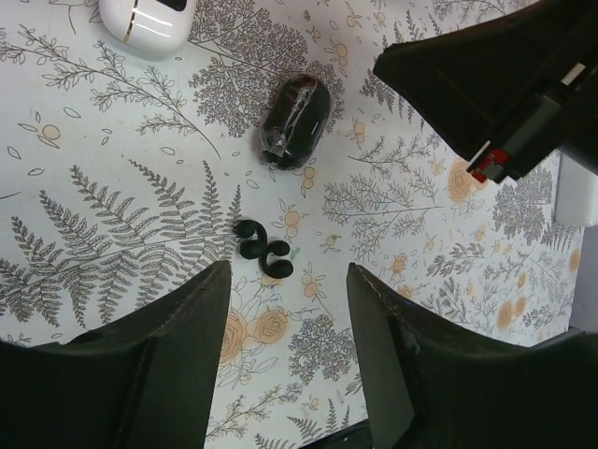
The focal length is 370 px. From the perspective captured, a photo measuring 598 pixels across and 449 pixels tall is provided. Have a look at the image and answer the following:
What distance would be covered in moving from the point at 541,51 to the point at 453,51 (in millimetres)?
40

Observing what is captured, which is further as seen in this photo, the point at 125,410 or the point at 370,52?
the point at 370,52

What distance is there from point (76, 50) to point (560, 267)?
2.185 feet

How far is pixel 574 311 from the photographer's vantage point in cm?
65.7

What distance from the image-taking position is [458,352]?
6.3 cm

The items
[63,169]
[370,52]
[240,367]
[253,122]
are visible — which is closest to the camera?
[63,169]

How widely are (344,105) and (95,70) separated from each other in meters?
0.172

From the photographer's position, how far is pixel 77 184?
19.3 cm

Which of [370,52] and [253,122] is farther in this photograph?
[370,52]

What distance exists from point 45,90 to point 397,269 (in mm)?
298

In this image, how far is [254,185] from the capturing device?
25.1 centimetres

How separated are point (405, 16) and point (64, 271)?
319 millimetres

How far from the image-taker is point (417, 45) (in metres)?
0.194

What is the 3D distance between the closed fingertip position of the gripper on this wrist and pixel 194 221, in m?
0.104

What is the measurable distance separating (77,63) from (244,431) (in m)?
0.265

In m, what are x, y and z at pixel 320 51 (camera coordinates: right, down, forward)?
(0.021, -0.128, 0.266)

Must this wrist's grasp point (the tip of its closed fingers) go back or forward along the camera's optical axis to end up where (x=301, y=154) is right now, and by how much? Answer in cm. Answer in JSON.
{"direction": "forward", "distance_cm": 9.0}

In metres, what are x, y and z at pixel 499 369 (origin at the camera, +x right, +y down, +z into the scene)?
(0.026, 0.018, 0.045)

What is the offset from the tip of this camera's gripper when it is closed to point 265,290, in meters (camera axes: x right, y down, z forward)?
(-0.017, 0.028, 0.119)

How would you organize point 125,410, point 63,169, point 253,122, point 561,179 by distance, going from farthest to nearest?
point 561,179 > point 253,122 > point 63,169 > point 125,410

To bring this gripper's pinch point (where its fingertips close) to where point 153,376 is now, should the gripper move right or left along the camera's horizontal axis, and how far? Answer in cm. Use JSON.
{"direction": "left", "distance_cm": 2.5}

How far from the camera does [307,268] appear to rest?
28.7 cm

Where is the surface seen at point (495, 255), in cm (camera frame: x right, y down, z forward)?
(25.0, 3.4, 44.6)

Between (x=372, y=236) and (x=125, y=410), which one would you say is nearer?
(x=125, y=410)

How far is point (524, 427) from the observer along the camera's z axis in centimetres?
4.4

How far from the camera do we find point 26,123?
0.583ft

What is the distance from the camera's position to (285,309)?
0.281 m
